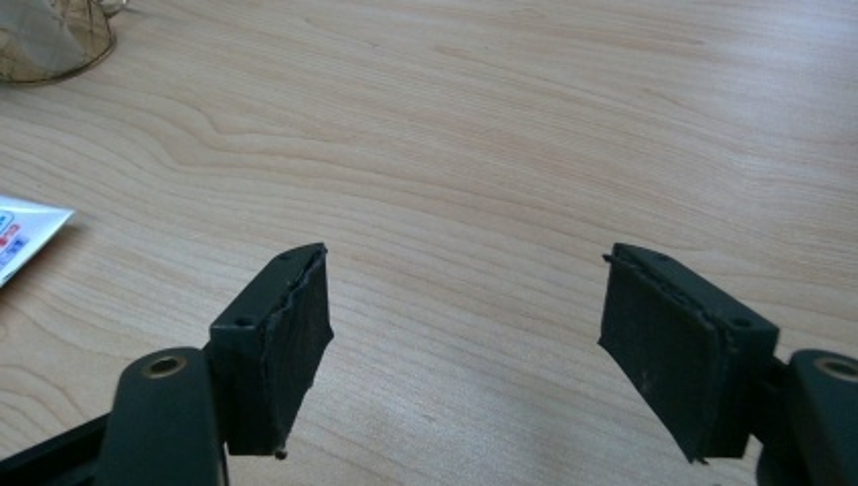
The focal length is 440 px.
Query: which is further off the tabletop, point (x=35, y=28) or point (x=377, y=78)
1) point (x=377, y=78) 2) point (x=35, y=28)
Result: 2
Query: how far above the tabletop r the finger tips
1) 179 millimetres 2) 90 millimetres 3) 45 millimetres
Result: 3
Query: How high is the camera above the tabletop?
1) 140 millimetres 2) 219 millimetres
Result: 1
